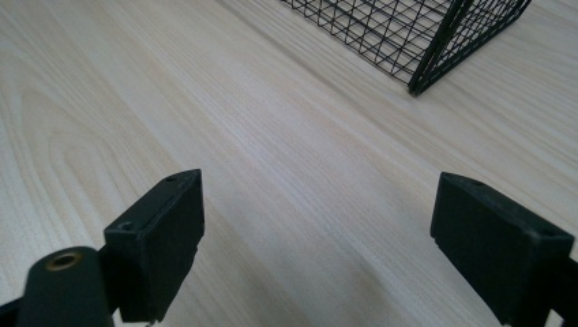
**Question:** How far away does the point at x=540, y=259 sit from the point where this was shot?
**Answer:** 6.2cm

**Question:** Say the depth of the point at x=498, y=85.
**Answer:** 19.0cm

**Question:** Say the depth of the point at x=258, y=104.
**Answer:** 17.1cm

**Question:** How far does the camera sit from the point at x=526, y=180?
**Answer:** 15.3cm

**Question:** Please report the distance between the lens and the point at x=132, y=149.
**Answer:** 15.1cm

**Question:** Is the camera more than 11cm away from the point at x=198, y=42? Yes or no?
**Answer:** yes

**Question:** I want to know how far the point at x=491, y=210 is from the camera.
**Answer:** 7.2cm

